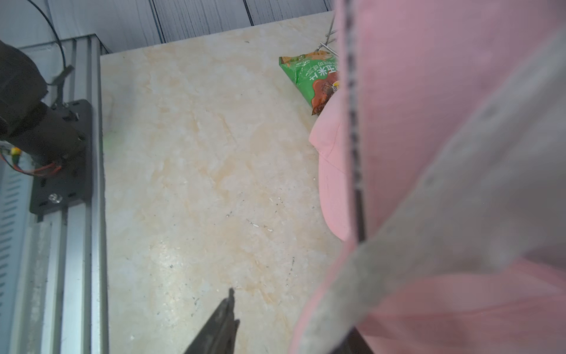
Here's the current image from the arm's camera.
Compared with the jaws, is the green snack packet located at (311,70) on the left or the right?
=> right
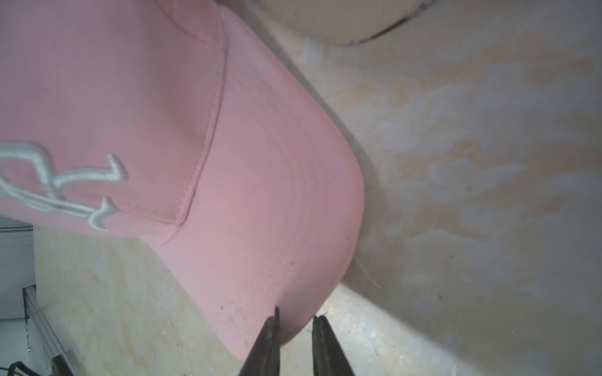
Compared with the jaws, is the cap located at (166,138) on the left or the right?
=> left
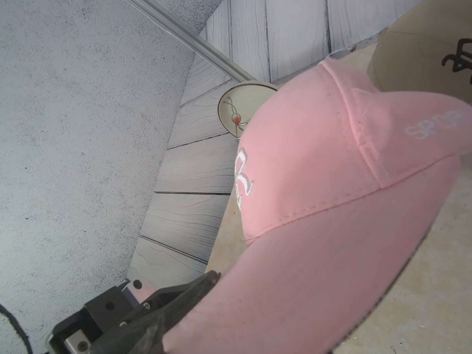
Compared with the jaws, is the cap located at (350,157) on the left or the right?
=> right
